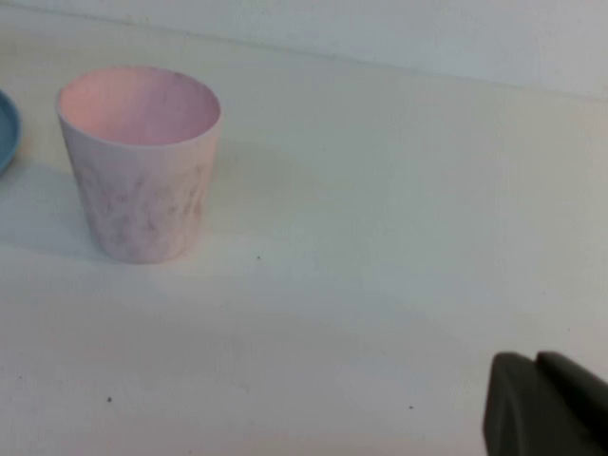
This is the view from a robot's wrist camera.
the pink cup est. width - 7 cm
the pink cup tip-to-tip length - 10 cm
